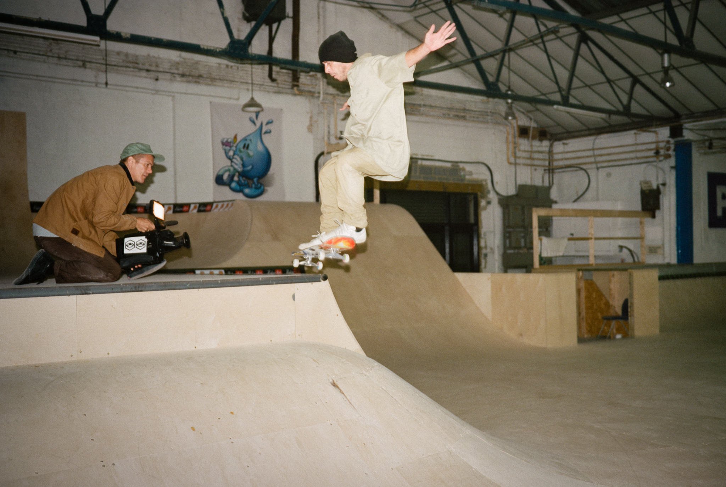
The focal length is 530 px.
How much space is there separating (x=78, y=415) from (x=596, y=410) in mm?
3919

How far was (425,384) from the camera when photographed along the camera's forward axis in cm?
527

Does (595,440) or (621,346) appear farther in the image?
(621,346)

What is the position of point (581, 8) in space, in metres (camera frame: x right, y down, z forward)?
(4.55, -4.87, 11.02)

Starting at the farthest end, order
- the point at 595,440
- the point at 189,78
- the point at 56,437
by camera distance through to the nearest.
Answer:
the point at 189,78, the point at 595,440, the point at 56,437

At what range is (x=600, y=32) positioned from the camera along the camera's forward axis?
1130 cm

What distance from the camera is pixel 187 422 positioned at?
2682 millimetres

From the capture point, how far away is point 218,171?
35.7ft

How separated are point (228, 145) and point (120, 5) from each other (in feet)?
10.5

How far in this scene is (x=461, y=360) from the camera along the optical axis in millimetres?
6324

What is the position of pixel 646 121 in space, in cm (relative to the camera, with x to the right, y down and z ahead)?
(740, -318, 1386)

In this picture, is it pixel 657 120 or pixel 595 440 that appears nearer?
pixel 595 440

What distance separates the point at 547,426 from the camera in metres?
4.10

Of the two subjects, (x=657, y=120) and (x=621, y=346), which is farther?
(x=657, y=120)

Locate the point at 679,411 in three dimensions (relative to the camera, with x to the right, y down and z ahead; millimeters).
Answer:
(2653, 1409, 4449)

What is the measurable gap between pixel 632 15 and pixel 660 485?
10061 mm

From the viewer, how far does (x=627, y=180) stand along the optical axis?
14.5 meters

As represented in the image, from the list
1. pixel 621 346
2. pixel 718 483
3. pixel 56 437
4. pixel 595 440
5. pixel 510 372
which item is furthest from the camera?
pixel 621 346

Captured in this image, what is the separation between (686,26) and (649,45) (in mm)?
2533

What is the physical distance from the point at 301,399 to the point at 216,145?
8728 millimetres

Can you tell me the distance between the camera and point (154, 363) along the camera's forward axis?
315 centimetres

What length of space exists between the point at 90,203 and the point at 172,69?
746 centimetres

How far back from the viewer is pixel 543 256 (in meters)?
9.97
